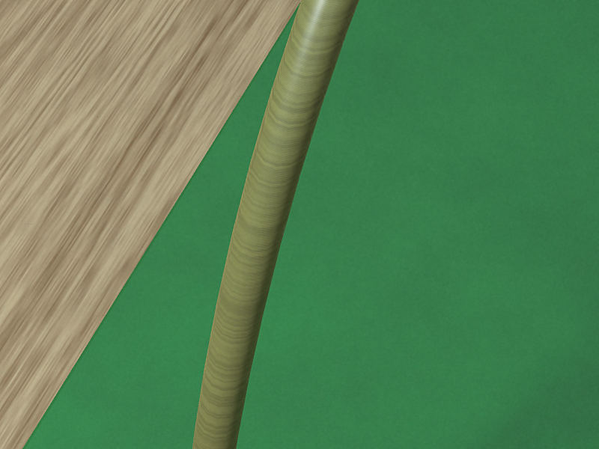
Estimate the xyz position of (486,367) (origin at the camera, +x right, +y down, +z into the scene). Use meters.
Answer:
(0.094, 0.072, 0.794)

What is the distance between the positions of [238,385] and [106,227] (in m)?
1.165

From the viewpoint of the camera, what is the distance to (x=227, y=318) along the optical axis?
1.518ft

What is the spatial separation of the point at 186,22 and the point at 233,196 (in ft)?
3.179

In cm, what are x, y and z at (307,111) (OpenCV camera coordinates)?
(0.2, -3.0, 42.0)

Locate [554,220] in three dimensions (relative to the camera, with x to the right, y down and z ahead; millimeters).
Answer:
(136, -2, 844)

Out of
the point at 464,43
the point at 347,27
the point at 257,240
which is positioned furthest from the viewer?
the point at 464,43

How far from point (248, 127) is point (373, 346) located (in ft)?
0.493

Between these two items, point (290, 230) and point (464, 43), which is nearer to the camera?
point (290, 230)

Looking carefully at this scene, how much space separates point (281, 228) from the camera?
17.46 inches

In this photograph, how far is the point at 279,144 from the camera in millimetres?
425

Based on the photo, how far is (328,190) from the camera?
84.9cm

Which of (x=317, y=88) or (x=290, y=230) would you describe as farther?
(x=290, y=230)

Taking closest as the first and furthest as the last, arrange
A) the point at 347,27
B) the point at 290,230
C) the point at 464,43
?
the point at 347,27 < the point at 290,230 < the point at 464,43

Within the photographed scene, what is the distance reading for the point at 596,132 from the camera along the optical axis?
2.877 ft

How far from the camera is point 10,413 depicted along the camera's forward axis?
1514 mm

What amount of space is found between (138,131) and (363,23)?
81.5 cm

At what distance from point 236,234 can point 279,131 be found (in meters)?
0.038

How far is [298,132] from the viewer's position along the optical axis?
42.3cm

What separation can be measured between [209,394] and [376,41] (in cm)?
45.4

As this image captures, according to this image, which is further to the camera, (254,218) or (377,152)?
(377,152)

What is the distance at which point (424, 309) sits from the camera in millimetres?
811

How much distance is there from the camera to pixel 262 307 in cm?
46.3
